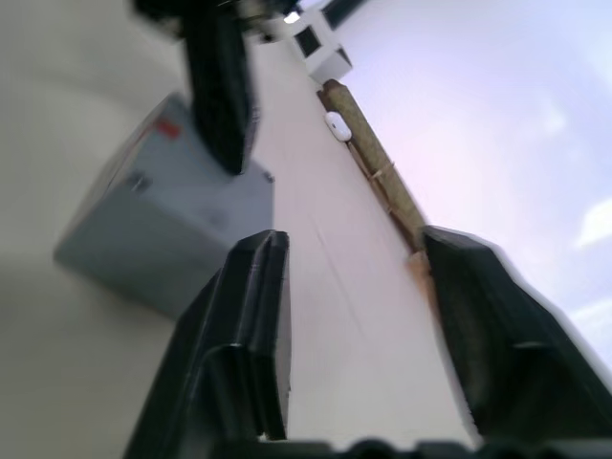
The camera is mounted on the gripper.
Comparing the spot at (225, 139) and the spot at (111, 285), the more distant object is the spot at (225, 139).
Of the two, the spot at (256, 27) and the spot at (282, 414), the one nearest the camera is the spot at (282, 414).
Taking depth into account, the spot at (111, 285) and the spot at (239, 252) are 82 mm apart.
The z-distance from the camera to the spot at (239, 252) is 77 mm.
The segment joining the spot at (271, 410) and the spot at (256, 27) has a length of 174 mm.
